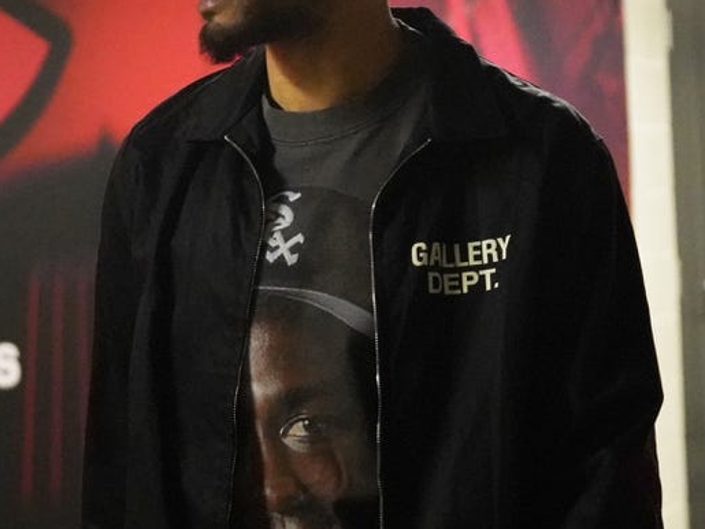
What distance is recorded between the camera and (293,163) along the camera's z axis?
169 centimetres

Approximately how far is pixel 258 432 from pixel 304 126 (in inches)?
11.9

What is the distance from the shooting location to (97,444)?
1776mm

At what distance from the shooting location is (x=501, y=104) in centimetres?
167

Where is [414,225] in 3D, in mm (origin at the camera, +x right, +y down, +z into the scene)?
(57, -36, 1619)

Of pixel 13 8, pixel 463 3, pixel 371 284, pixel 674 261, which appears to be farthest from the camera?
pixel 674 261

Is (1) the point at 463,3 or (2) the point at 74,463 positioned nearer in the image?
(2) the point at 74,463

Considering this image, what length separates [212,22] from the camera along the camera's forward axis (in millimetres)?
1632

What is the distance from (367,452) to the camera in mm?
1588

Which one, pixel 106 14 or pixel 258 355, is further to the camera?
pixel 106 14

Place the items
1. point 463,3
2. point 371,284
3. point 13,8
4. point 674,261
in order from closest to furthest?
point 371,284, point 13,8, point 463,3, point 674,261

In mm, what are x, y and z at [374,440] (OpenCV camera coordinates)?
(20, 160, 1590)

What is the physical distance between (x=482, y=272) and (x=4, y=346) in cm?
204

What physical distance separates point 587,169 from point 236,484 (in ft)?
1.45

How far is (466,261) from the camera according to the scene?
1630 mm

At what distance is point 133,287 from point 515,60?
319 cm

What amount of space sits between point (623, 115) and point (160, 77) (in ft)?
6.63

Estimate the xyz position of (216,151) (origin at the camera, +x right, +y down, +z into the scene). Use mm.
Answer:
(-135, -112, 1734)

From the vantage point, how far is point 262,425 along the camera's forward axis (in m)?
1.62

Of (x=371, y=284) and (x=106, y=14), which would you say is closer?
(x=371, y=284)

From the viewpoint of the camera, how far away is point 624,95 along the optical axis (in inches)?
210

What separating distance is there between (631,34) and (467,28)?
103cm

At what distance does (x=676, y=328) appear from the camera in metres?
5.83
